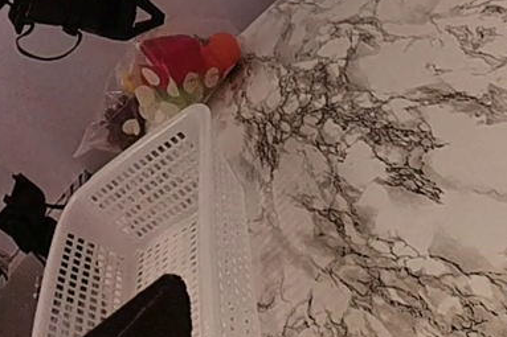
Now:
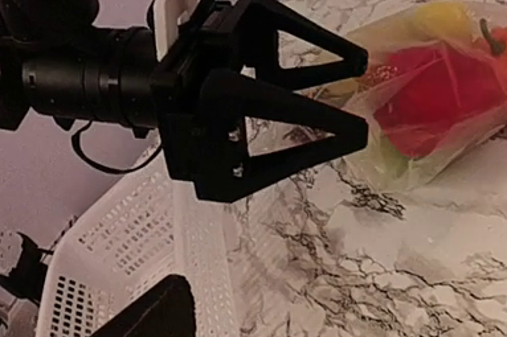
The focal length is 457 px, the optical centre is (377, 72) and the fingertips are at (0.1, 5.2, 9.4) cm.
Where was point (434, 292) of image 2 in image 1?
[470, 282]
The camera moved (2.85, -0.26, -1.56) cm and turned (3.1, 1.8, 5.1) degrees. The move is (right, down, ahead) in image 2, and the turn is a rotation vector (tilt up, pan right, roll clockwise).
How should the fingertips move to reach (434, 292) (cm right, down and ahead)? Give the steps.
Match in image 1: (470, 282)
Lens distortion: too large to triangulate
Depth: about 30.4 cm
Right of the camera: about 4.1 cm
Down from the camera: about 16.0 cm
From the fingertips = (right, down, depth) - fingertips = (4.1, 16.0, 30.4) - (0.1, 5.2, 9.4) = (4.0, 10.8, 21.0) cm
Between the fingers? no
